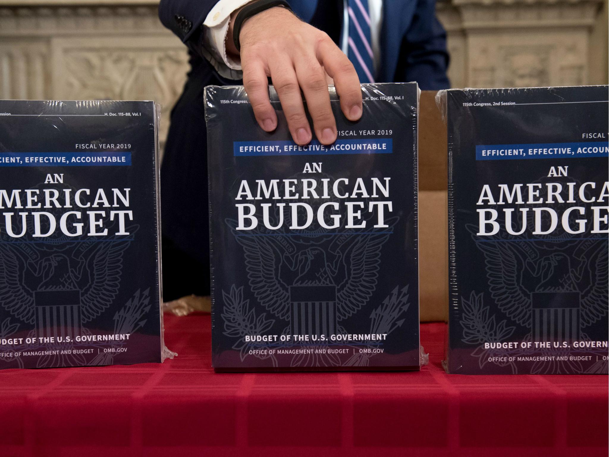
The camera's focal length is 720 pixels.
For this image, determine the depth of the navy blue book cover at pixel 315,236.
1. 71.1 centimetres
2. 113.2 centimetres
1. 71.1 centimetres
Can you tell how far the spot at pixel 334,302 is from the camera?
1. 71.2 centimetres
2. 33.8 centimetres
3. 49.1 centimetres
1. 71.2 centimetres
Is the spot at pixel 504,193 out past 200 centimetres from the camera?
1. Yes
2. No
2. No
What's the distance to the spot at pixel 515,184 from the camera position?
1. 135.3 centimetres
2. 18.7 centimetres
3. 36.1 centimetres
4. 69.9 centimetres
4. 69.9 centimetres
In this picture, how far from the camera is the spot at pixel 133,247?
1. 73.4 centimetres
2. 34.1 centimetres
1. 73.4 centimetres
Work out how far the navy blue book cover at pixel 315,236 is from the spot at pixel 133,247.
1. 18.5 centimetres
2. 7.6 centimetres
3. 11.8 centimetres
1. 18.5 centimetres
